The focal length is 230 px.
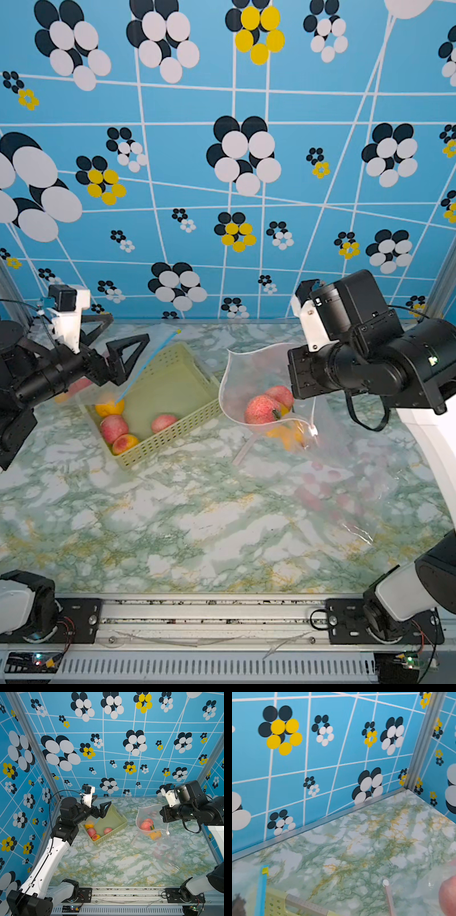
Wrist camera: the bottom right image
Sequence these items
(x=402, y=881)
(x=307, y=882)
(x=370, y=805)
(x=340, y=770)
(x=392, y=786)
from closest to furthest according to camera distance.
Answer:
(x=307, y=882) → (x=402, y=881) → (x=340, y=770) → (x=370, y=805) → (x=392, y=786)

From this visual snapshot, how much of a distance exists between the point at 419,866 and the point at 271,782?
1.487 feet

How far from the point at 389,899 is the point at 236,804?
420 mm

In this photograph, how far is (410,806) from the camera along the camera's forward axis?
0.862 m

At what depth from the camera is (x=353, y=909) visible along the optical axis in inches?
20.70

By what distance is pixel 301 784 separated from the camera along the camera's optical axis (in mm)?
635

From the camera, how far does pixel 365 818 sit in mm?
771

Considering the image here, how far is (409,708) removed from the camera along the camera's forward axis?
29.36 inches

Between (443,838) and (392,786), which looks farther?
(392,786)

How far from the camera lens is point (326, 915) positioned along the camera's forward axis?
42.0 cm

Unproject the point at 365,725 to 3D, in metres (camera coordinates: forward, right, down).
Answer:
(0.663, 0.068, -0.222)

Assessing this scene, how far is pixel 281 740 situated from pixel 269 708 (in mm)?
75

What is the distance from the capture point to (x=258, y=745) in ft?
1.633

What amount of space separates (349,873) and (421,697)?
0.586 m

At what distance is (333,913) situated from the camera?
0.422 metres

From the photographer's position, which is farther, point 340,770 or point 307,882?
point 340,770

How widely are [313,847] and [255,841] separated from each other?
0.159 m

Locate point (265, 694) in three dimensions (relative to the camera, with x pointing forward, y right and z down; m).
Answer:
(0.448, -0.157, -0.209)

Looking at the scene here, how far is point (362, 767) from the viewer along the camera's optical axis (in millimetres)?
759

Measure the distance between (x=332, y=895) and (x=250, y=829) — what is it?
10.46 inches

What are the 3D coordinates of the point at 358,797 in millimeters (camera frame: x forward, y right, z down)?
(836, 58, -26)

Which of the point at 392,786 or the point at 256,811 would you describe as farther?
the point at 392,786

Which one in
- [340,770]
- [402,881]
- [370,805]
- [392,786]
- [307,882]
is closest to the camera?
[307,882]
